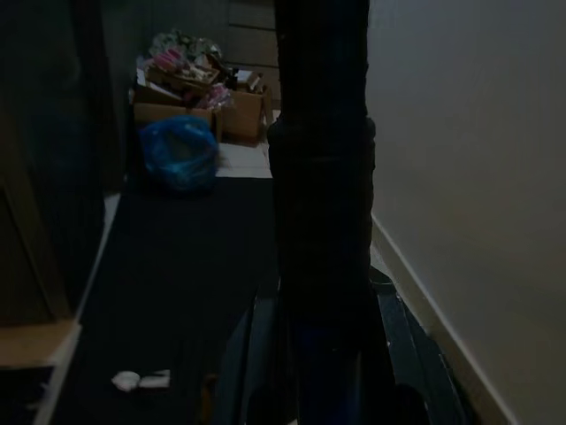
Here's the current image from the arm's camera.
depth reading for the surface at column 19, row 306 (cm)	91.5
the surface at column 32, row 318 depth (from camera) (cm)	94.9
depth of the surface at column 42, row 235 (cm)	80.9
